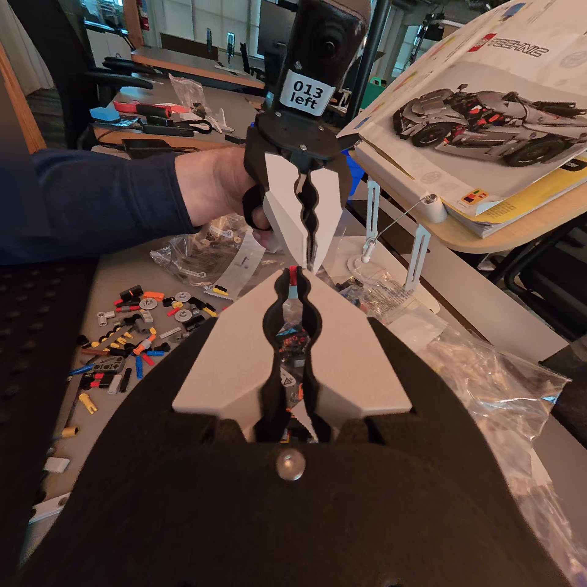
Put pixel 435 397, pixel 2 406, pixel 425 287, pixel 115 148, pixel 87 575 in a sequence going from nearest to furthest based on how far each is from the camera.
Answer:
pixel 87 575 < pixel 435 397 < pixel 2 406 < pixel 425 287 < pixel 115 148

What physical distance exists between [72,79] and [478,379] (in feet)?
5.446

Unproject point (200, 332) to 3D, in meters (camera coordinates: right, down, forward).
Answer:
(-0.033, 0.014, 0.087)

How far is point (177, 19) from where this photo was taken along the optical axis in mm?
4836

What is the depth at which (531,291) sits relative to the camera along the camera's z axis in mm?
1066

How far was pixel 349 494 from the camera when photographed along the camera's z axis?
0.045 metres

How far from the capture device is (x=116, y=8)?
145.01 inches

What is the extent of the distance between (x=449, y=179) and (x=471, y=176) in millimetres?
19

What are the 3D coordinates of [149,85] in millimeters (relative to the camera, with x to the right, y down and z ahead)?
(-582, -838, 994)

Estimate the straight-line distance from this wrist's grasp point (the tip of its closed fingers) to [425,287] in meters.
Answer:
0.380

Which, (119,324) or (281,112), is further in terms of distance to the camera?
(119,324)

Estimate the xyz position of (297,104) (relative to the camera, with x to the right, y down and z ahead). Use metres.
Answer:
(0.004, -0.161, 0.210)

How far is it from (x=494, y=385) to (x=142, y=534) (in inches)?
13.47

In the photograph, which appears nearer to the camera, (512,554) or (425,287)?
(512,554)

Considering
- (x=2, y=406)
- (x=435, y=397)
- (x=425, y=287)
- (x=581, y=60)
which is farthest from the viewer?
(x=425, y=287)

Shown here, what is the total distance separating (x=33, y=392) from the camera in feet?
0.648

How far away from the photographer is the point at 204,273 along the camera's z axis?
36.4 cm

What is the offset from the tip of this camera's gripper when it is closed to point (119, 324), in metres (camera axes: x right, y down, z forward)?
(-0.194, 0.050, 0.123)

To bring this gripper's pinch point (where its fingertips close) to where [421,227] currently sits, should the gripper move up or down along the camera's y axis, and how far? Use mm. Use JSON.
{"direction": "up", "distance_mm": 65}

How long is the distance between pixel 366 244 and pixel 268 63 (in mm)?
4732

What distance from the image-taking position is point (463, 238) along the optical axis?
9.07 inches

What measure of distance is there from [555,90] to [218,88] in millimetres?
1887

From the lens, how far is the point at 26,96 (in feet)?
10.409

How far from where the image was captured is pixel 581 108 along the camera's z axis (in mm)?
213

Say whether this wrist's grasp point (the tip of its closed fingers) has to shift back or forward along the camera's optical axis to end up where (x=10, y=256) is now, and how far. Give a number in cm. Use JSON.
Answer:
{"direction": "forward", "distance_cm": 11.4}

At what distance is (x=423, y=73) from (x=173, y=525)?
59.9 centimetres

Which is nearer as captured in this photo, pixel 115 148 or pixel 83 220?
pixel 83 220
